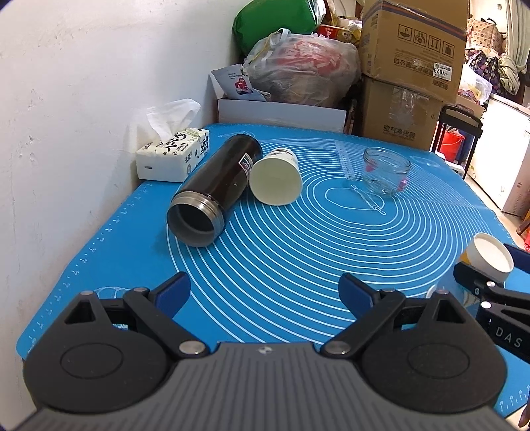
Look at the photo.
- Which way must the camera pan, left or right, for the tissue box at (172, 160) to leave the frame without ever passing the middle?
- right
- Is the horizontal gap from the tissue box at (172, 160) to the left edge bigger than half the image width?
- no
